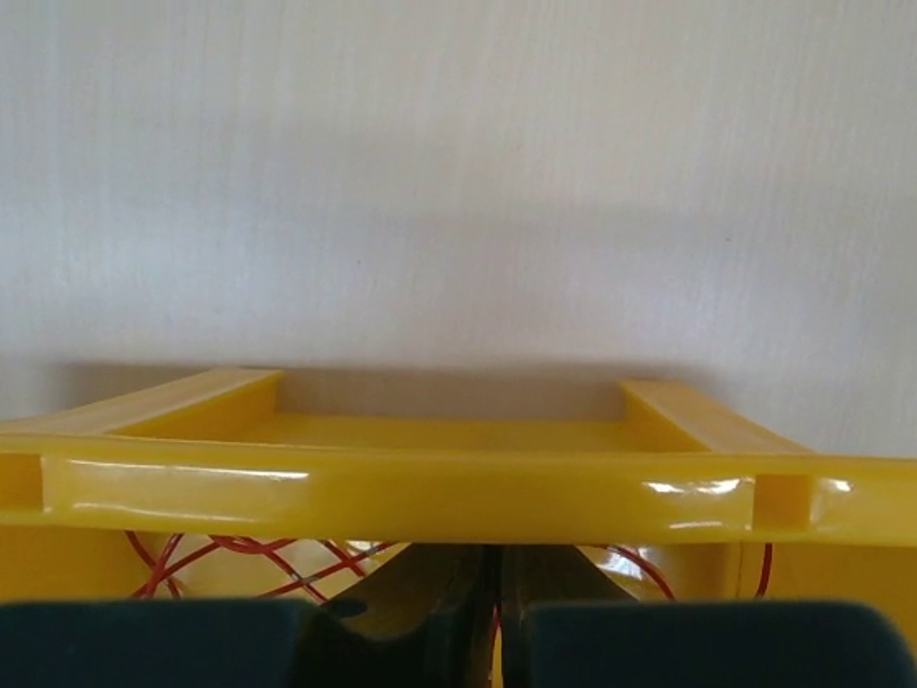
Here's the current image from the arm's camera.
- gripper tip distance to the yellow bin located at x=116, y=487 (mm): 82
